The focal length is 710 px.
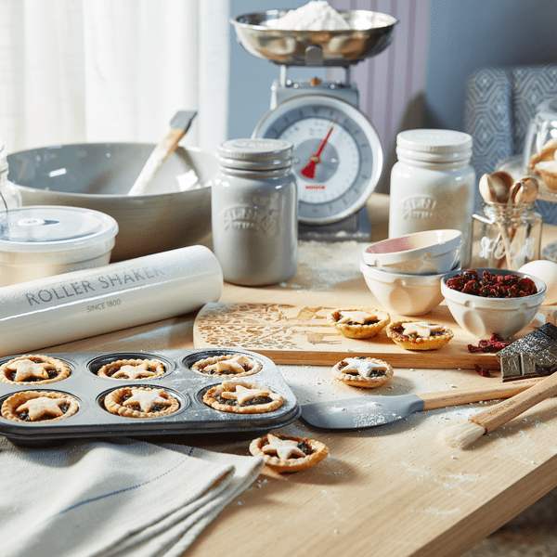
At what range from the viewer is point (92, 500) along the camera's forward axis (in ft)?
2.23

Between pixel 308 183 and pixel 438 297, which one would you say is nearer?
pixel 438 297

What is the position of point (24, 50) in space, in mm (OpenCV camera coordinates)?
(-648, -581, 1808)

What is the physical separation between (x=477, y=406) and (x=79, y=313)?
0.59 meters

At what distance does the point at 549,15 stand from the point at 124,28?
1.42 m

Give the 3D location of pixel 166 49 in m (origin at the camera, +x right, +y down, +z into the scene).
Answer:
(-0.36, -0.74, 2.29)

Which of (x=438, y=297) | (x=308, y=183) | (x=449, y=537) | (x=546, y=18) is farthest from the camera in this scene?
(x=546, y=18)

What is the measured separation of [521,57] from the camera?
2.49 m

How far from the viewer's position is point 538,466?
2.56 feet

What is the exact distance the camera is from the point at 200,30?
7.89 feet

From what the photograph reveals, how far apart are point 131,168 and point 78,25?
56 cm

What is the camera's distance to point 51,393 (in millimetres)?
822

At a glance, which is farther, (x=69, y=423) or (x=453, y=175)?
(x=453, y=175)

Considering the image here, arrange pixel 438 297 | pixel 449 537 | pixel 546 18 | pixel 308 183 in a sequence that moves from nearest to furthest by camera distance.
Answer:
pixel 449 537 < pixel 438 297 < pixel 308 183 < pixel 546 18

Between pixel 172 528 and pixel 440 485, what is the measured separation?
11.1 inches

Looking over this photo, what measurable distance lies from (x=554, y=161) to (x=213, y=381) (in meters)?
0.87

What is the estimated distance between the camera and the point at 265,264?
130cm

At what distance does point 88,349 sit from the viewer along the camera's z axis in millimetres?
1063

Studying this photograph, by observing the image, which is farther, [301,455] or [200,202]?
[200,202]

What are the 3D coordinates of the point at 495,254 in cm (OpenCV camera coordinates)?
(42, -5, 137)

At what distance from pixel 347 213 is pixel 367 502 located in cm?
89

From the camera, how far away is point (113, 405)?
0.80 metres

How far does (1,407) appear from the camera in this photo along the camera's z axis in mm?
790
